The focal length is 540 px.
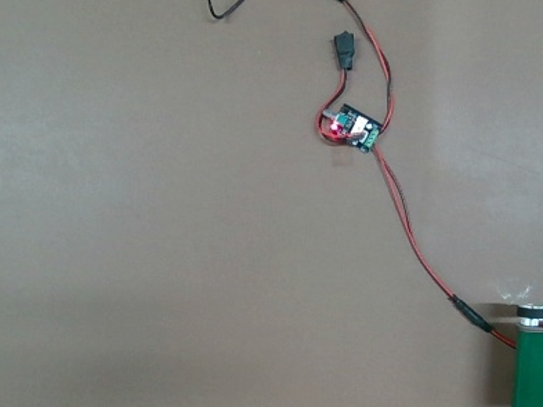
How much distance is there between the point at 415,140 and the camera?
1.928 feet

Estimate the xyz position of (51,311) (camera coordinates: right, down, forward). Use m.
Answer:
(-0.245, 0.122, 0.617)

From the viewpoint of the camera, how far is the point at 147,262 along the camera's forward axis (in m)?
0.610

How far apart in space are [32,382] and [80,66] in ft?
1.170

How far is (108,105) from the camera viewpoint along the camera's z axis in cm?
61.8

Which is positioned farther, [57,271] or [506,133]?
[57,271]

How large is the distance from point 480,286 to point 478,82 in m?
0.226

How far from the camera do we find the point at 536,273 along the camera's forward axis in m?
0.571

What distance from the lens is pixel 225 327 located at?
1.969ft

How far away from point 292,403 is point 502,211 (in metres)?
0.321

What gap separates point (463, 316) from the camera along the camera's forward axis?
1.891ft

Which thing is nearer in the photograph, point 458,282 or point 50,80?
point 458,282

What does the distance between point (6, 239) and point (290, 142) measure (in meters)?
0.334

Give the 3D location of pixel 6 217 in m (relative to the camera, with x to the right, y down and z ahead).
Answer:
(-0.291, 0.017, 0.624)

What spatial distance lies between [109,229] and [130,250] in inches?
1.26

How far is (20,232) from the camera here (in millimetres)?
622

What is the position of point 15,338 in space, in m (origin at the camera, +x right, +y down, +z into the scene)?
(-0.286, 0.154, 0.619)

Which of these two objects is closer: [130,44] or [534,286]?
[534,286]

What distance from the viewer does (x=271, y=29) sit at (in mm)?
604

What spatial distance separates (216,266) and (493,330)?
0.321m

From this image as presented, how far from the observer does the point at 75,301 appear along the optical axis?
0.615 metres
